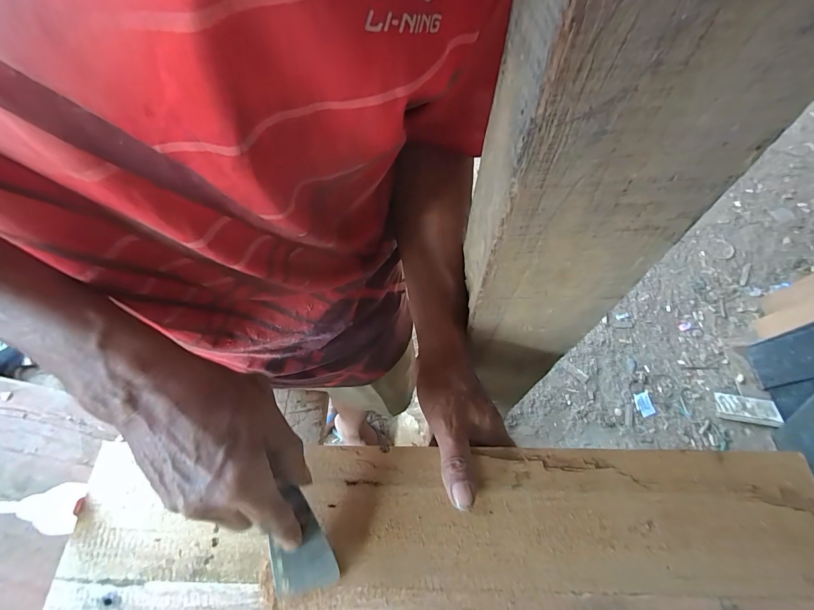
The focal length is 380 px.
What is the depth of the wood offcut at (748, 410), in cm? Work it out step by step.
Opposite edges: (715, 405), (781, 415)
True span ~ 20.7 cm
Span in the image = sqrt((781 - 715)**2 + (415 - 405)**2) = 67 px
Distance from the camera = focal length * true span / span in the image = 380 * 20.7 / 67 = 117.4 cm
